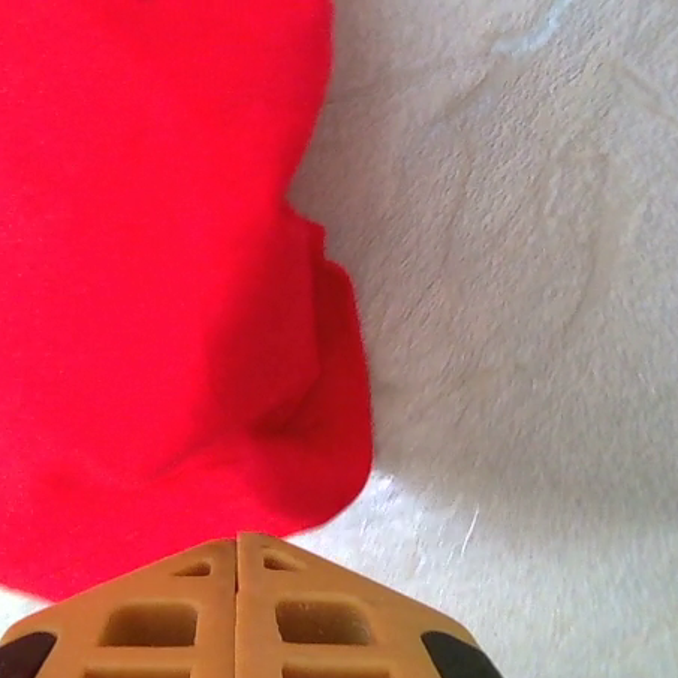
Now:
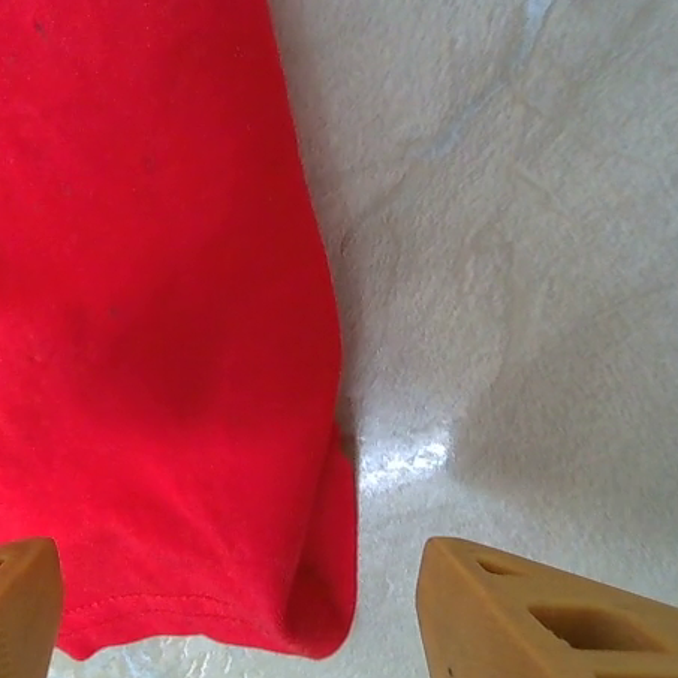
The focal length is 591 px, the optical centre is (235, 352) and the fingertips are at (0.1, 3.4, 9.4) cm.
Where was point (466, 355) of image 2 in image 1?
[538, 289]
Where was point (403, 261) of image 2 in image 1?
[475, 176]
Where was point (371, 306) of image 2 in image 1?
[432, 230]
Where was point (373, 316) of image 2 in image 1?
[433, 242]
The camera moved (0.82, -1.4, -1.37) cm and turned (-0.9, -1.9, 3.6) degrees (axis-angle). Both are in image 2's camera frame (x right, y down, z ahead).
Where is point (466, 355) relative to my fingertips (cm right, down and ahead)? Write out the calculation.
Match in image 1: (538, 289)
Lens distortion: small
With the camera's turn undone = (538, 289) rotated by (0.9, 1.9, -3.6) degrees = (559, 258)
Disparity in y = 258 - 355 = -97 px
Pixels from centre = 258 - 352 = -94 px
Depth = (focal length × move down - pixels from centre × move ahead) / disparity = (591 × (-1.4) - (-94) × (-1.37)) / (-97) = (-827.4 - 128.78) / (-97) = -956.18 / (-97) = 9.9 cm
Right of the camera = (x - centre x) × depth / focal length = (466 - 235) × 9.9 / 591 = 3.9 cm
Down from the camera = (y - centre y) × depth / focal length = (355 - 352) × 9.9 / 591 = 0.1 cm
From the fingertips = (right, down, depth) - fingertips = (3.9, 0.1, 9.9) - (0.1, 3.4, 9.4) = (3.8, -3.3, 0.5) cm
Between the fingers? no
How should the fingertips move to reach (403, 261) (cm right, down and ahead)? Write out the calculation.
Match in image 1: (475, 176)
Lens distortion: small
With the camera's turn undone = (475, 176) rotated by (0.9, 1.9, -3.6) degrees = (487, 148)
Disparity in y = 148 - 261 = -113 px
Pixels from centre = 148 - 352 = -204 px
Depth = (focal length × move down - pixels from centre × move ahead) / disparity = (591 × (-1.4) - (-204) × (-1.37)) / (-113) = (-827.4 - 279.48) / (-113) = -1106.88 / (-113) = 9.8 cm
Right of the camera = (x - centre x) × depth / focal length = (403 - 235) × 9.8 / 591 = 2.8 cm
Down from the camera = (y - centre y) × depth / focal length = (261 - 352) × 9.8 / 591 = -1.5 cm
From the fingertips = (right, down, depth) - fingertips = (2.8, -1.5, 9.8) - (0.1, 3.4, 9.4) = (2.7, -4.9, 0.4) cm
Between the fingers? no
